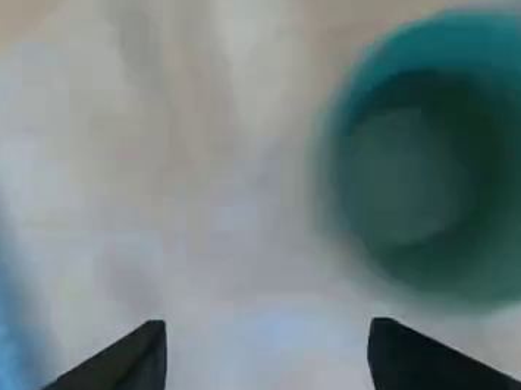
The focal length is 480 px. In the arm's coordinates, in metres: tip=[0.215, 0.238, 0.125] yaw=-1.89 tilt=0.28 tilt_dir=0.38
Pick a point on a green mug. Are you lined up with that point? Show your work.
Green mug: pixel (476, 181)
Going straight down, the gripper lands at: (303, 259)
Offset right in the image ≈ 0.080 m
Offset up in the image ≈ 0.039 m
Image right, in the arm's axes = (cos(yaw), sin(yaw)) = (cos(-1.89), sin(-1.89)) = (-0.314, -0.949)
Image up, in the arm's axes = (-sin(yaw), cos(yaw)) = (0.949, -0.314)
Move = offset right · image right + offset up · image up = 0.080 · (-0.314, -0.949) + 0.039 · (0.949, -0.314) = (0.012, -0.088) m
Goal = tip + move = (0.215, 0.238) + (0.012, -0.088) = (0.227, 0.150) m
Distance to move = √(0.012² + (-0.088)²) = 0.089 m
Lined up (within 0.02 m)? 0.089 ≥ 0.02, so no
